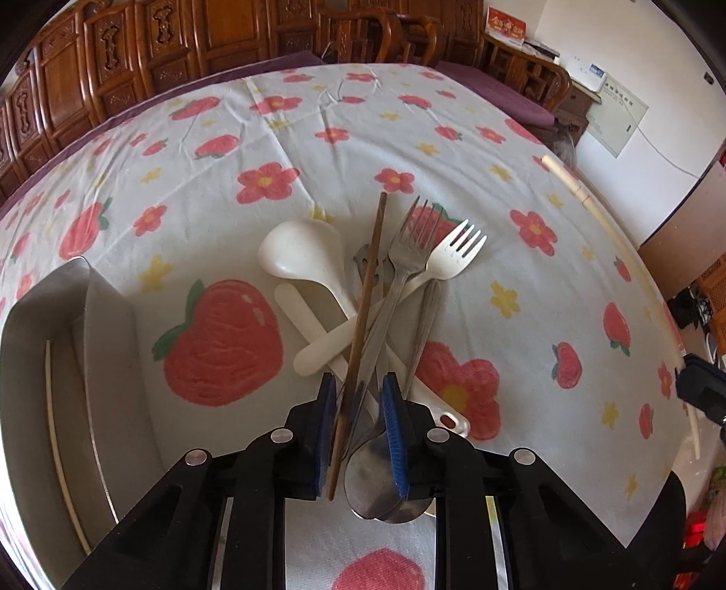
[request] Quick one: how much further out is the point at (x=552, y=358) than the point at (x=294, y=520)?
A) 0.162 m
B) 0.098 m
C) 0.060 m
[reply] C
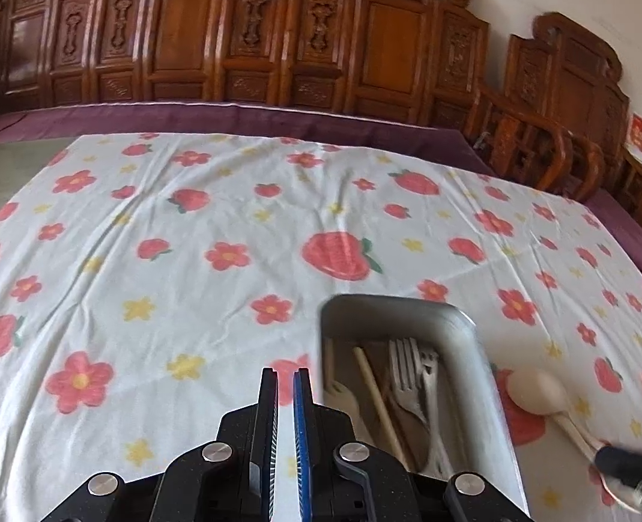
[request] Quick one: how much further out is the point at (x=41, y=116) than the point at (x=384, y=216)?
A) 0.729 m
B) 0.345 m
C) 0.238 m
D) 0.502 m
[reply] D
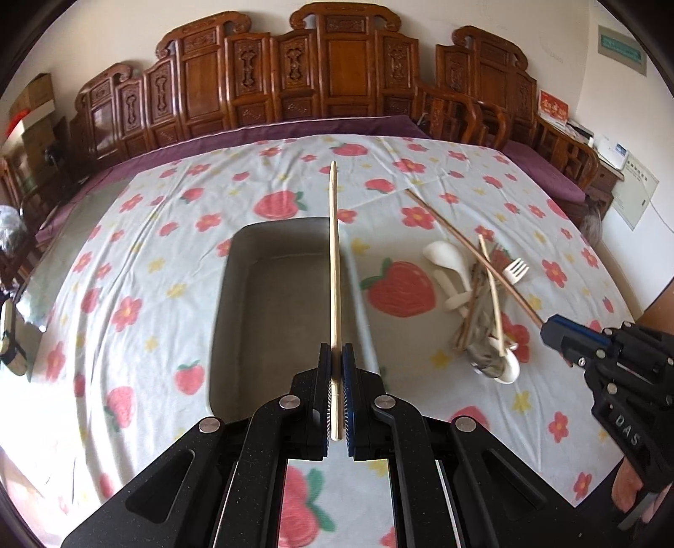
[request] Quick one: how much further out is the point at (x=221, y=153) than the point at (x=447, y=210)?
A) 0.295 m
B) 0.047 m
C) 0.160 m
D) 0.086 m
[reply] C
